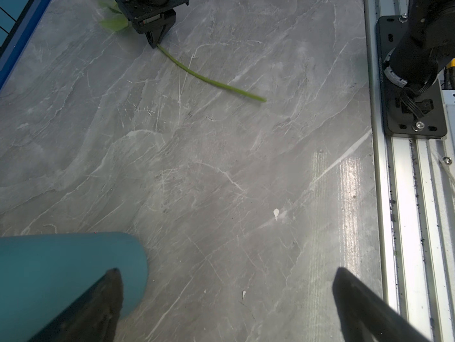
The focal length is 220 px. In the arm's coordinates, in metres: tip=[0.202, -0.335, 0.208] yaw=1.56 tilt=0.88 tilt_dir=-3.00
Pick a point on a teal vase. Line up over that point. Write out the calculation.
Teal vase: pixel (26, 275)
Spot straight below the gripper: (254, 263)
Offset right in the image ≈ -0.147 m
Offset up in the image ≈ -0.002 m
Image right, in the arm's axes = (cos(yaw), sin(yaw)) = (cos(1.56), sin(1.56)) = (0.011, 1.000)
Image up, in the arm's axes = (-sin(yaw), cos(yaw)) = (-1.000, 0.011)
Move = offset right * image right + offset up * image up = -0.147 * (0.011, 1.000) + (-0.002) * (-1.000, 0.011) = (0.000, -0.147) m
Target = tip + move = (0.202, -0.335) + (0.000, -0.147) = (0.202, -0.482) m
Distance to move = sqrt(0.000^2 + (-0.147)^2) = 0.147 m
Lined up before moving (within 0.02 m)? 0.147 >= 0.02, so no
